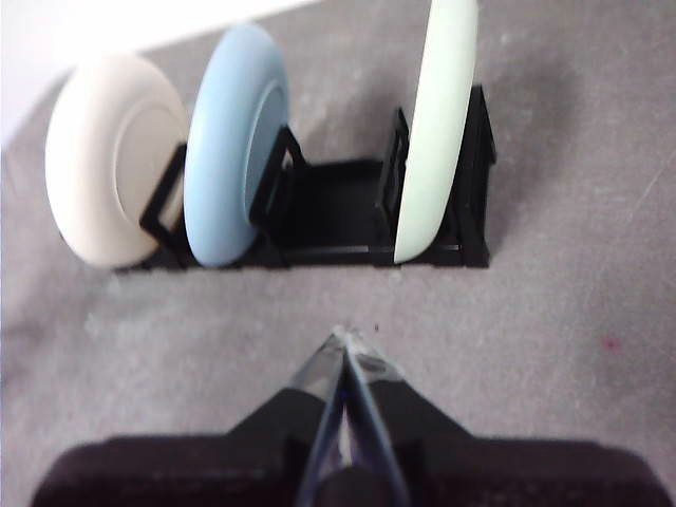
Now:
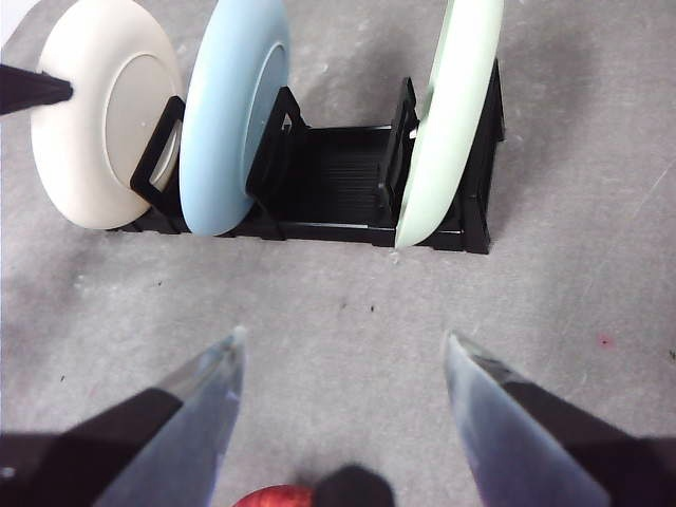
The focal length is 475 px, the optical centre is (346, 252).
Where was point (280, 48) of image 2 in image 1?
[278, 89]
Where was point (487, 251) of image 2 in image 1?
[487, 265]
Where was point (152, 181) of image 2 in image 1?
[160, 220]
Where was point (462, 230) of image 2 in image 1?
[460, 246]
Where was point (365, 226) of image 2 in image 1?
[366, 248]
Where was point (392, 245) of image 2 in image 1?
[392, 263]
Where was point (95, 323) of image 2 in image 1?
[103, 362]
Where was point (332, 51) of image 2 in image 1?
[330, 97]
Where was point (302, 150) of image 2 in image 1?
[304, 184]
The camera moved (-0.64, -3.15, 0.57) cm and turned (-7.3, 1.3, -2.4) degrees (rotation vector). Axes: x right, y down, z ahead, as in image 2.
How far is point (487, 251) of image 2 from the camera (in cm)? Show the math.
Same point in image 1: (487, 265)
Lens distortion: small
Corrected for the turn = (487, 265) rotated by (7.3, -1.3, 2.4) degrees = (476, 210)
Shift in y = 210 - 251 = -41 px
Pixels from centre = 210 - 252 = -42 px
Depth = (focal length * move down - pixels from centre * move ahead) / shift = (475 * (-3.15) - (-42) * 0.57) / (-41) = (-1496.25 - (-23.94)) / (-41) = -1472.31 / (-41) = 35.9 cm
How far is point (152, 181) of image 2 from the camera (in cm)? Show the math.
Same point in image 1: (160, 220)
Lens distortion: small
Corrected for the turn = (160, 220) rotated by (7.3, -1.3, 2.4) degrees = (147, 149)
Shift in y = 149 - 181 = -32 px
Pixels from centre = 149 - 252 = -103 px
Depth = (focal length * move down - pixels from centre * move ahead) / shift = (475 * (-3.15) - (-103) * 0.57) / (-32) = (-1496.25 - (-58.71)) / (-32) = -1437.54 / (-32) = 44.9 cm
